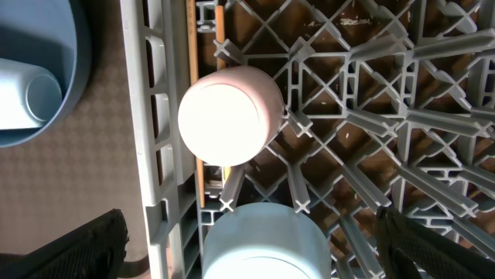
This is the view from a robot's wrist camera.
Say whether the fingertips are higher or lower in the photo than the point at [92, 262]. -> higher
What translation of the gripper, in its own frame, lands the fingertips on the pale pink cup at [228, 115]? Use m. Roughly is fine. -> left by 0.01 / up by 0.02 / forward by 0.07
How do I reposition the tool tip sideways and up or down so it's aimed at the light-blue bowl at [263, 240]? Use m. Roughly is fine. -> right by 0.01 / down by 0.08
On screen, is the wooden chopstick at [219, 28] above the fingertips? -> yes
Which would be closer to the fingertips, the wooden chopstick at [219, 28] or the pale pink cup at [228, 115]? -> pale pink cup
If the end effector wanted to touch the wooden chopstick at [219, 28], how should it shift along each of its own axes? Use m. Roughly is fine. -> left by 0.02 / up by 0.07 / forward by 0.17
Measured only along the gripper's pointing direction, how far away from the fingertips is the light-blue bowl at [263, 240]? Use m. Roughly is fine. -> 0.07
